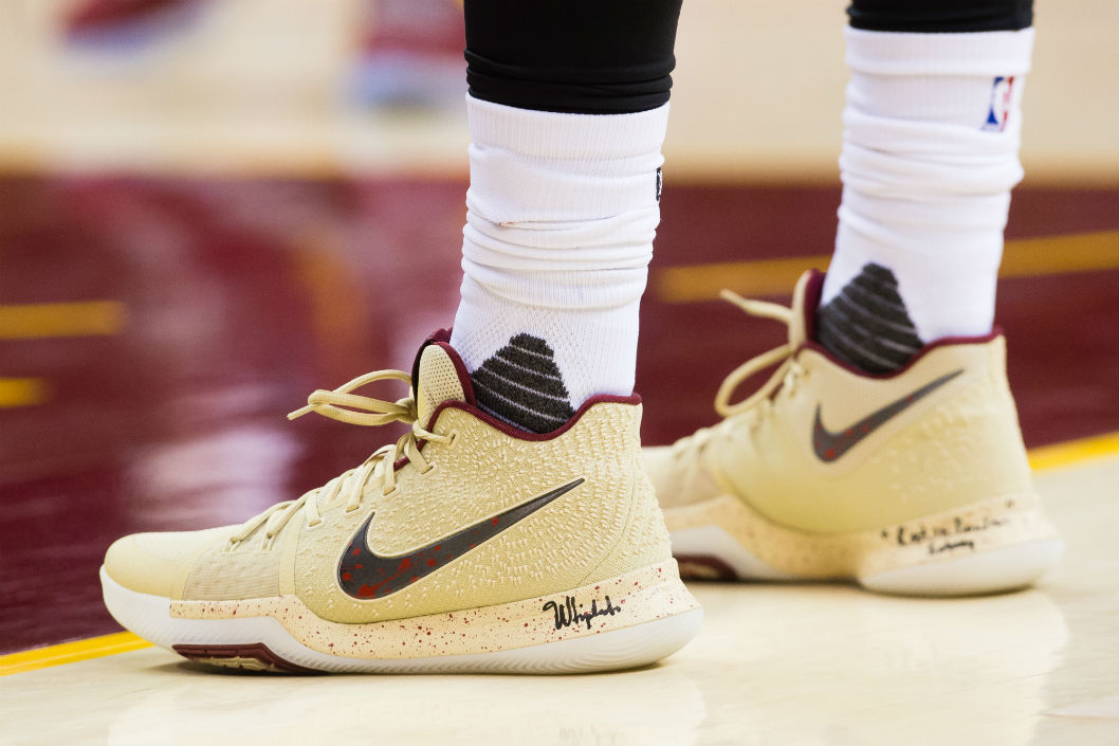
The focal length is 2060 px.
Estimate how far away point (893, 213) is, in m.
1.217
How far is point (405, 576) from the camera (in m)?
1.076
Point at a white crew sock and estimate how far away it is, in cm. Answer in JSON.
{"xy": [556, 255], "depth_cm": 104.5}
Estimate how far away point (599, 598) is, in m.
1.063
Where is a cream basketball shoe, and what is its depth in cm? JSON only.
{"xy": [427, 549], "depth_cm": 107.4}
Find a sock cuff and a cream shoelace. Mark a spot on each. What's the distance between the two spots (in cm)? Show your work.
Sock cuff: at (565, 132), depth ≈ 103.0 cm
Cream shoelace: at (370, 465), depth ≈ 111.4 cm
Difference in the image plane ≈ 20.0 cm
Depth difference = 111.4 - 103.0 = 8.4 cm
Total distance = √(difference in the image plane² + depth difference²) = √(20.0² + 8.4²) = 21.7 cm
